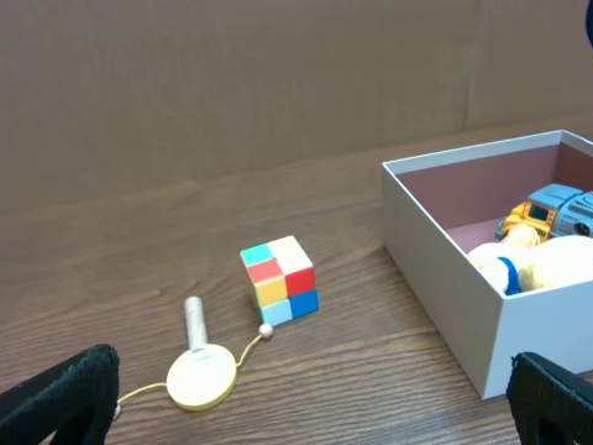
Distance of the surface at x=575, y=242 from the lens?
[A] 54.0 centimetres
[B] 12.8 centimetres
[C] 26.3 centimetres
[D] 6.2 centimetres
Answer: [C]
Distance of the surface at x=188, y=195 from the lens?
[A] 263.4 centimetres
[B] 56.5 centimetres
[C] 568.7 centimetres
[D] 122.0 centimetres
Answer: [B]
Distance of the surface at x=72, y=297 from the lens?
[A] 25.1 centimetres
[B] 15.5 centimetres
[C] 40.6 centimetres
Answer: [C]
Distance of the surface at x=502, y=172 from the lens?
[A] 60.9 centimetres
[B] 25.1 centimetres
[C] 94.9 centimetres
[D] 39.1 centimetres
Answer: [D]
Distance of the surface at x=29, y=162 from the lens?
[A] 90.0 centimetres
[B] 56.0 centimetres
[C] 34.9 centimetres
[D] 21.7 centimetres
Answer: [B]
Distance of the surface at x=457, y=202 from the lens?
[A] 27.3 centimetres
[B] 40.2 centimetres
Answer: [B]
